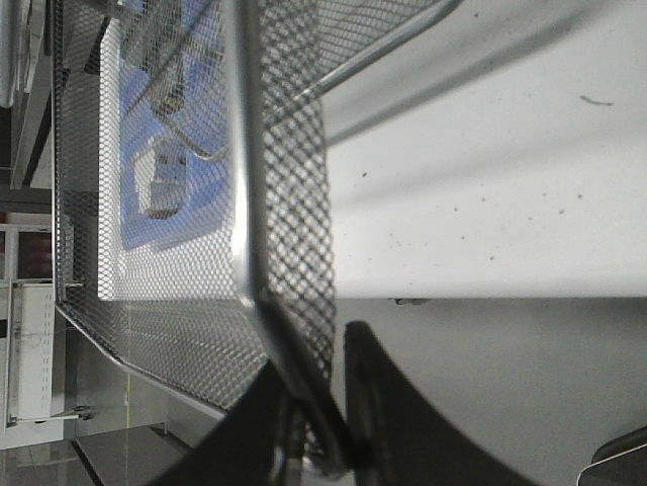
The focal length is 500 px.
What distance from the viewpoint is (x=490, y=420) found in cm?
104.6

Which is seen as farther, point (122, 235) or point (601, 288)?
point (122, 235)

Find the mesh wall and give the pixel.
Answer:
(293, 203)

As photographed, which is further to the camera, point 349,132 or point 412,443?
point 349,132

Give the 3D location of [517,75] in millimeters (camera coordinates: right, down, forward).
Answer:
(68, -54, 174)

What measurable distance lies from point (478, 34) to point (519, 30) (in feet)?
0.056

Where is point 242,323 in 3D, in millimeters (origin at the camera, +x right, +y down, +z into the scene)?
(-32, 38, 205)

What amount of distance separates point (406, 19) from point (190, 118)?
116 millimetres

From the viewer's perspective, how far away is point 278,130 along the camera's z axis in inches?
3.13

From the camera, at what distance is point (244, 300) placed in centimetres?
7.6

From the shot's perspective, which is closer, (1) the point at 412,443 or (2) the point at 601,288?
(1) the point at 412,443

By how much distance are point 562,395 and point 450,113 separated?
0.899m

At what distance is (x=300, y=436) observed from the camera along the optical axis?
0.285 feet

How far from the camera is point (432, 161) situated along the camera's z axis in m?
0.207

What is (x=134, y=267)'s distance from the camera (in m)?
0.286

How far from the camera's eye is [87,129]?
303 millimetres

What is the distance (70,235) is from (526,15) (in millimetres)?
265

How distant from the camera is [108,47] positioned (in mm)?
294
